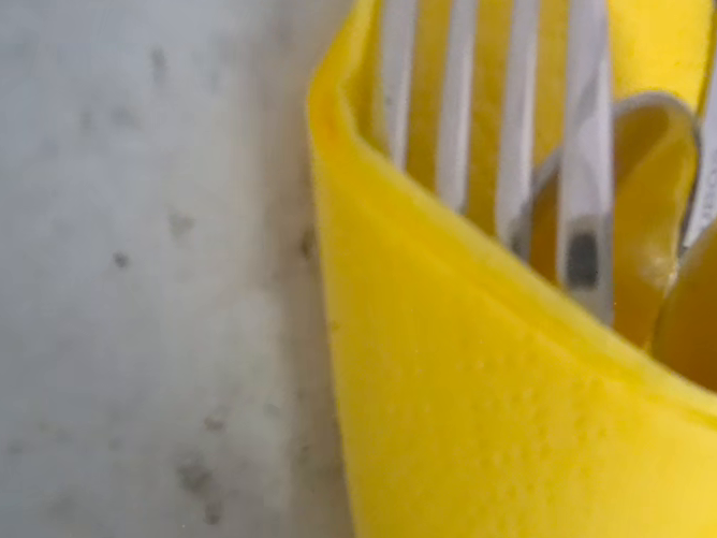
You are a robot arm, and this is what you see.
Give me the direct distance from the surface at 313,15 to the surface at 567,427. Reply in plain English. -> distance from the surface at 313,15 to the surface at 567,427 is roughly 4.0 centimeters
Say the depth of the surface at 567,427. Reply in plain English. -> The estimated depth of the surface at 567,427 from the camera is 6.3 centimeters.
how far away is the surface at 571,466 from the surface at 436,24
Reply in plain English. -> The real-world distance between the surface at 436,24 and the surface at 571,466 is approximately 4.0 centimeters.
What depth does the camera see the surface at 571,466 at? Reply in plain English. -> From the viewpoint of this photo, the surface at 571,466 is 6.5 centimeters away.
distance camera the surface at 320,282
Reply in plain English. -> The depth of the surface at 320,282 is 7.1 centimeters.
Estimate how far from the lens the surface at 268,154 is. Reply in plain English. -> The surface at 268,154 is at a depth of 6.6 centimeters.
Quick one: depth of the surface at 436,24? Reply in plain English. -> The depth of the surface at 436,24 is 6.8 centimeters.
